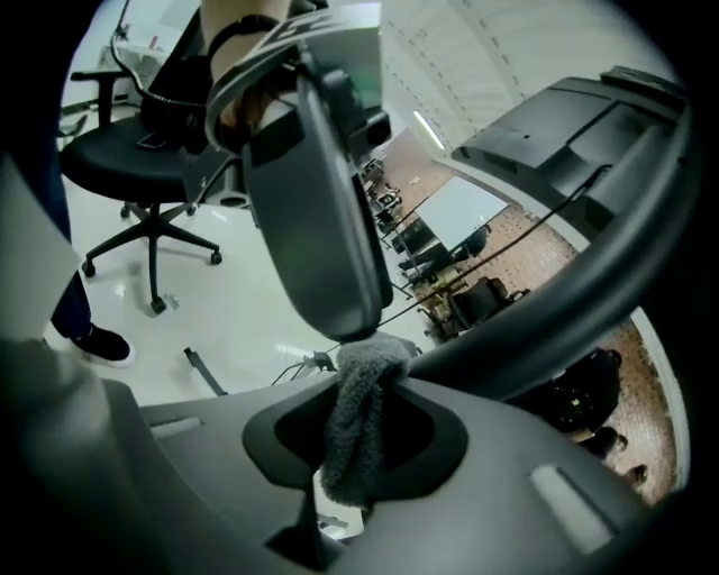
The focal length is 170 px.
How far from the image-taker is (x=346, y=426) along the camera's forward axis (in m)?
0.063

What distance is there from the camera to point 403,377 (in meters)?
0.070

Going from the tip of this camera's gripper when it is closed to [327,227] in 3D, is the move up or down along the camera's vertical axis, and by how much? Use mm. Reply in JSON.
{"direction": "up", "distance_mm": 75}

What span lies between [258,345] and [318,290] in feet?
2.775

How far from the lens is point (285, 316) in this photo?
3.007 ft

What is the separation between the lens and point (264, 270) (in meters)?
0.994

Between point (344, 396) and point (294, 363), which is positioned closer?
point (344, 396)

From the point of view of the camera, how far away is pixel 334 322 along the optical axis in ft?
0.225

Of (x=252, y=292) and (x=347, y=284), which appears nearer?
(x=347, y=284)

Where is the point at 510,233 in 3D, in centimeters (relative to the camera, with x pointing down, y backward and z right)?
(-97.8, -238.3, 270.2)

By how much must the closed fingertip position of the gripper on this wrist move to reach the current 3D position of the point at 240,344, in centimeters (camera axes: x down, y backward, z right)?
(20.6, -55.3, -53.6)

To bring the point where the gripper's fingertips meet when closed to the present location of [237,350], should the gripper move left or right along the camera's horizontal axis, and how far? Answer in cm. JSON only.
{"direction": "left", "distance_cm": 53.6}

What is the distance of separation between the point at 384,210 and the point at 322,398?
14.201ft

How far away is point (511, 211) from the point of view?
241.5 centimetres

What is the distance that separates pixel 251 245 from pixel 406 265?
2537mm

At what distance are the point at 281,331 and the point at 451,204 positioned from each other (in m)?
2.685

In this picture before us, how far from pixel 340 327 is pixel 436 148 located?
5.784m

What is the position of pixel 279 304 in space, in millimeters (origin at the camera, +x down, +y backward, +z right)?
(102, -929, -471)

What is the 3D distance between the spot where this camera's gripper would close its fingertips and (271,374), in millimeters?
774

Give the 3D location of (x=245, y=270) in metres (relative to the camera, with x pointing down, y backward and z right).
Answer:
(-0.103, -0.895, -0.681)

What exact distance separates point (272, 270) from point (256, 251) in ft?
0.600

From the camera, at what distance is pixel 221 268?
785 millimetres

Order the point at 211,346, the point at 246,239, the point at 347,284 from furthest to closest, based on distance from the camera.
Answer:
the point at 246,239
the point at 211,346
the point at 347,284

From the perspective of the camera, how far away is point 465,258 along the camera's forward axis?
240.7cm

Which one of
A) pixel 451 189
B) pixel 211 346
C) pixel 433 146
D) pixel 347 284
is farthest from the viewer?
pixel 433 146

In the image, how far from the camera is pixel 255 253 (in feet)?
3.327

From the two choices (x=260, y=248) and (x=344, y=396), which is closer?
(x=344, y=396)
